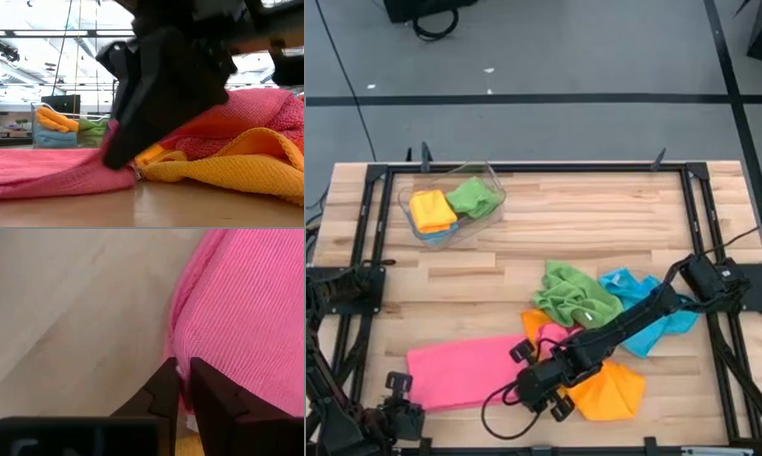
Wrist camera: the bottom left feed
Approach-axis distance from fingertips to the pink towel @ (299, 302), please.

3.2 cm ahead.

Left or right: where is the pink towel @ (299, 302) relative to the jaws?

I'm going with right.

